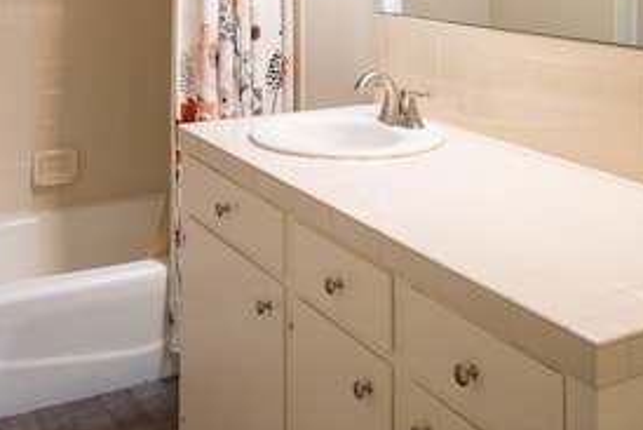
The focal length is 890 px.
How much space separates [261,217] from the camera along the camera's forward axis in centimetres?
181

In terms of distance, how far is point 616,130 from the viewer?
1.84 metres

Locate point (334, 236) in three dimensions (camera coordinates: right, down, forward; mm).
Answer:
(18, 37, 1572)

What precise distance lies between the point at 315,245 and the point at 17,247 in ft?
6.35

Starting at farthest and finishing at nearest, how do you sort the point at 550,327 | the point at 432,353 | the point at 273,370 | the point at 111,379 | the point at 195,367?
the point at 111,379 → the point at 195,367 → the point at 273,370 → the point at 432,353 → the point at 550,327

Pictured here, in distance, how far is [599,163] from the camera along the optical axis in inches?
74.2

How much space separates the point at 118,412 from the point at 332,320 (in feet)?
4.21

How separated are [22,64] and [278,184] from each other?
1820 mm

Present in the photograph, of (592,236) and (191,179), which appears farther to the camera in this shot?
(191,179)

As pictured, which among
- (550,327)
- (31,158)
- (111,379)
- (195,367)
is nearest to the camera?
(550,327)

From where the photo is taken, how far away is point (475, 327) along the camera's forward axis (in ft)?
4.16

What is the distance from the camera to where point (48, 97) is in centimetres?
324

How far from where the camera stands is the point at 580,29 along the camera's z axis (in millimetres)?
1915

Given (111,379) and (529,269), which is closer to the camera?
(529,269)

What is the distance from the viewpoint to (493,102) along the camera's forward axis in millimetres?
2140

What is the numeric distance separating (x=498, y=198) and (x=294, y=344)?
460 millimetres

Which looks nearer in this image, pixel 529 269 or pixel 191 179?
pixel 529 269

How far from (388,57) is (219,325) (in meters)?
0.92

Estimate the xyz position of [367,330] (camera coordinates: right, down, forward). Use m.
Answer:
(0.07, 0.19, 1.50)

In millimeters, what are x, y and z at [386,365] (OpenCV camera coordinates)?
(97, 239, 1464)

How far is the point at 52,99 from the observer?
3.25m

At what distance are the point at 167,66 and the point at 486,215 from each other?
221 centimetres

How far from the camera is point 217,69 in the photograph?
2.67m
